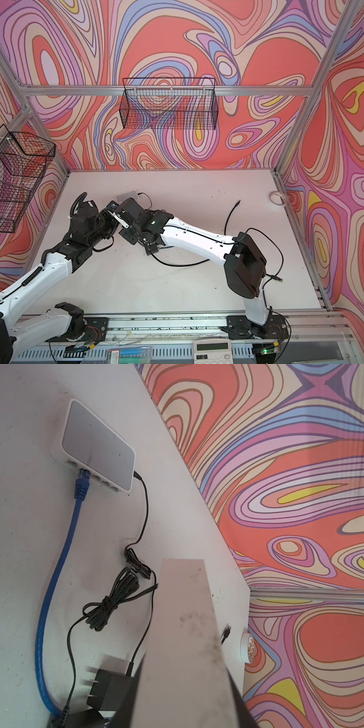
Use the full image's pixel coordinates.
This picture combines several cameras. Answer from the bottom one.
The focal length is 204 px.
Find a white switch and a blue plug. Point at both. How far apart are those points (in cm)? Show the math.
White switch: pixel (96, 447), depth: about 25.2 cm
Blue plug: pixel (83, 481), depth: about 24.1 cm
Offset across the image: about 4.3 cm
Depth offset = 25.2 - 24.1 = 1.1 cm
Straight-line distance = sqrt(offset across the image^2 + depth offset^2) = sqrt(4.3^2 + 1.1^2) = 4.4 cm
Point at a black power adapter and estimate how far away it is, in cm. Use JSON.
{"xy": [108, 688], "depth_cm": 23.4}
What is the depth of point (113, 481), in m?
0.27
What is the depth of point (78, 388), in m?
0.26
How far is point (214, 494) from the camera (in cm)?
58.4
